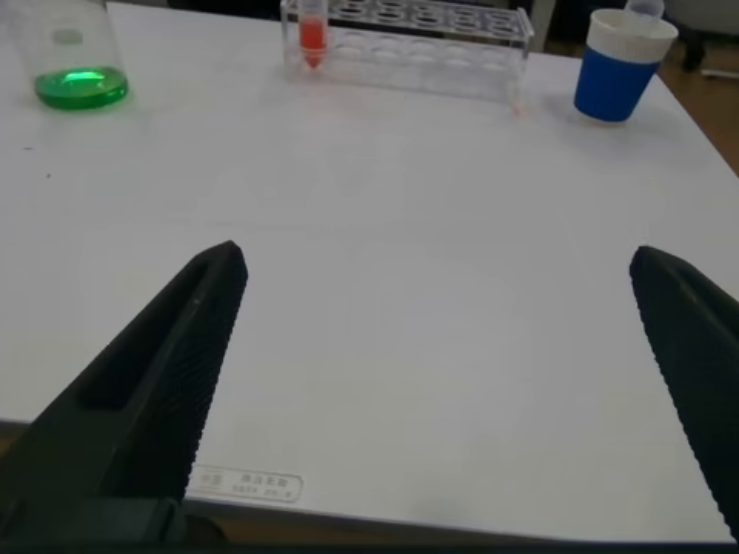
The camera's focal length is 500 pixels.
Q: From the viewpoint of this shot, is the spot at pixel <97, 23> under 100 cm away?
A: Yes.
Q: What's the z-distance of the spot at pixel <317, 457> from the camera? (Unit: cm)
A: Estimated at 22.7 cm.
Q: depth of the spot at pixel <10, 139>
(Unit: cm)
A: I'd say 40.5 cm.
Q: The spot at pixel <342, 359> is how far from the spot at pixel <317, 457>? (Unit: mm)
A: Roughly 56 mm.
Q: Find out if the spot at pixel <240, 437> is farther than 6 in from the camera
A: Yes.
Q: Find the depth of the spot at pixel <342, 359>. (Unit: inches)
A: The depth is 10.5 in.
